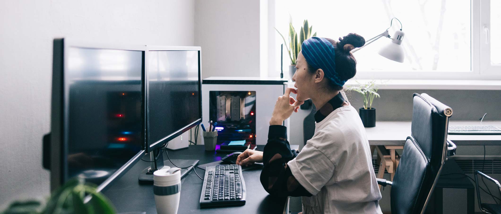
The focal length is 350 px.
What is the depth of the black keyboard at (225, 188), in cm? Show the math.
Opposite edges: (201, 189), (246, 189)
Actual size ≈ 14.3 cm
Apparent size = 246 - 201 = 45 px
Depth = focal length · actual size / apparent size = 350 · 14.3 / 45 = 111.2 cm
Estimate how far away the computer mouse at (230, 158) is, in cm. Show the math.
Opposite edges: (222, 161), (242, 152)
Actual size ≈ 9.4 cm
Apparent size = √((242 - 222)² + (161 - 152)²) = 22 px
Depth = focal length · actual size / apparent size = 350 · 9.4 / 22 = 149.5 cm
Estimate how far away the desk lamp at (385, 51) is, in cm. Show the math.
Opposite edges: (351, 51), (403, 51)
Actual size ≈ 31.8 cm
Apparent size = 403 - 351 = 52 px
Depth = focal length · actual size / apparent size = 350 · 31.8 / 52 = 214.0 cm
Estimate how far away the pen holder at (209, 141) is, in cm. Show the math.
Opposite edges: (210, 131), (210, 151)
Actual size ≈ 9.8 cm
Apparent size = 151 - 131 = 20 px
Depth = focal length · actual size / apparent size = 350 · 9.8 / 20 = 171.5 cm
